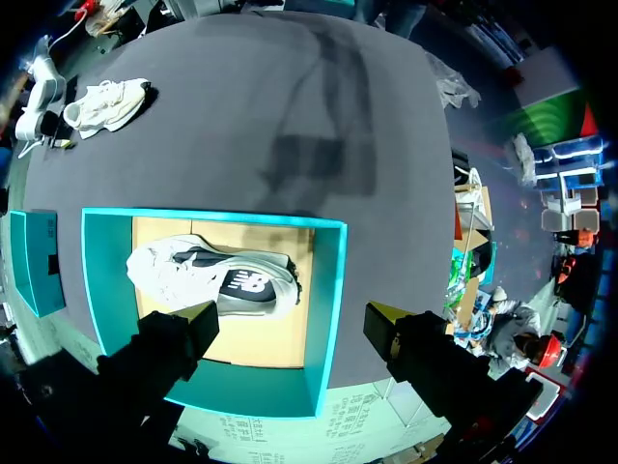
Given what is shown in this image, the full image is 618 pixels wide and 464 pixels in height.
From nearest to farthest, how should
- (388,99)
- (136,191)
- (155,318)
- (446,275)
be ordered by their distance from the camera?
(155,318)
(136,191)
(388,99)
(446,275)

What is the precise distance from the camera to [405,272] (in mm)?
371

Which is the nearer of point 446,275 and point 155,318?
point 155,318

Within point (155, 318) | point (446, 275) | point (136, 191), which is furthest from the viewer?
point (446, 275)

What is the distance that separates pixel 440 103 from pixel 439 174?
8.73 inches

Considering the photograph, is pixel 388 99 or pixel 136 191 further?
pixel 388 99

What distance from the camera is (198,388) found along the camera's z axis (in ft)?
0.786

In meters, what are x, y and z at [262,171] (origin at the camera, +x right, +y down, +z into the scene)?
(-0.066, -0.101, 0.332)

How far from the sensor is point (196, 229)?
0.320 m

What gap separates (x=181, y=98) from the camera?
305 millimetres

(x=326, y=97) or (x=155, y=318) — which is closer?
(x=155, y=318)

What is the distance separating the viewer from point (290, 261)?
34.0 centimetres

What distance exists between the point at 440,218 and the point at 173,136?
1.919 feet

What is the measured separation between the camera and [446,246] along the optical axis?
384mm

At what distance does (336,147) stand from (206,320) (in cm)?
34.3

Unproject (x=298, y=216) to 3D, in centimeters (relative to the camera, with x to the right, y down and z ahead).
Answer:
(-0.3, -2.6, 34.2)

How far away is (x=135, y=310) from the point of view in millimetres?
296

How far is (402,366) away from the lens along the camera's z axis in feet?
0.208

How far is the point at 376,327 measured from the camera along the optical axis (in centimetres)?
9.3

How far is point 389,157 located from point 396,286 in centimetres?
25.8

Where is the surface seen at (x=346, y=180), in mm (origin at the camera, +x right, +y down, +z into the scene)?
(80, -90, 349)

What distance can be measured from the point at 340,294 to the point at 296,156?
24.0 cm

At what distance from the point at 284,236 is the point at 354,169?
6.84 inches
